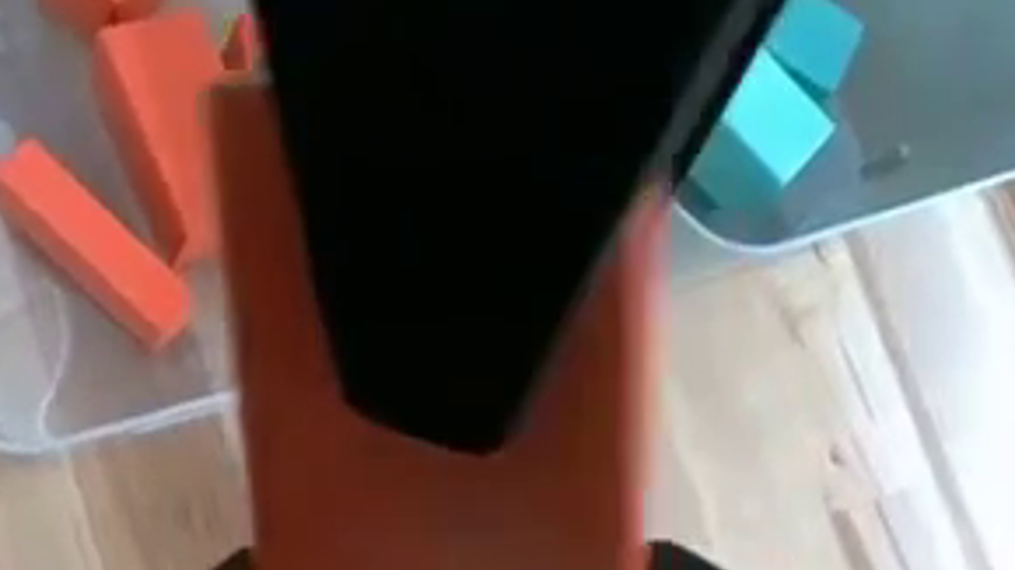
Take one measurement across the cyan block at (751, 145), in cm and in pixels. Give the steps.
Physical size ≈ 4.0 cm
Edges: (711, 195), (800, 88)
Size in pixels = √((800 − 711)² + (195 − 88)²) = 139 px
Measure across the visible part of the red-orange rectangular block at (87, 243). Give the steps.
Physical size ≈ 6.2 cm
Edges: (1, 160), (177, 330)
Size in pixels = √((177 − 1)² + (330 − 160)²) = 245 px
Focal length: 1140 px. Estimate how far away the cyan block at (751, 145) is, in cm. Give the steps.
Distance = focal length × physical size / size in pixels = 1140 × 4.0 / 139 = 32.8 cm
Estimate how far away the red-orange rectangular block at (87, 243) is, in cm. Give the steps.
Distance = focal length × physical size / size in pixels = 1140 × 6.2 / 245 = 28.8 cm
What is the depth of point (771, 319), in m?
0.377
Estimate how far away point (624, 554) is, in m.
0.083
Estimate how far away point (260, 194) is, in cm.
7.5
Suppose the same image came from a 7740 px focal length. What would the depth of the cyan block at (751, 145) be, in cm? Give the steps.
Distance = focal length × physical size / size in pixels = 7740 × 4.0 / 139 = 222.7 cm
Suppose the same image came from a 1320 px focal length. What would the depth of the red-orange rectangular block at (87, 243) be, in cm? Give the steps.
Distance = focal length × physical size / size in pixels = 1320 × 6.2 / 245 = 33.4 cm
